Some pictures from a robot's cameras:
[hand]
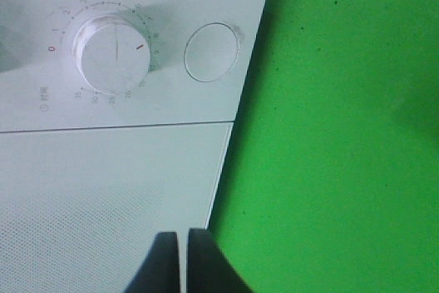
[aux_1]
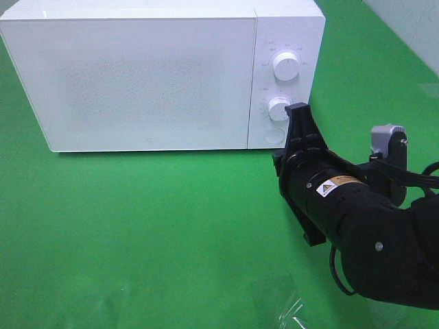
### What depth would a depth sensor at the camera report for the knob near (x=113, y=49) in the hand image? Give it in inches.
7.9 inches

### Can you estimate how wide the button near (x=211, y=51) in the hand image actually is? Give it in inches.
1.3 inches

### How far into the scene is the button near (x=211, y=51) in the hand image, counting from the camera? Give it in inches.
9.3 inches

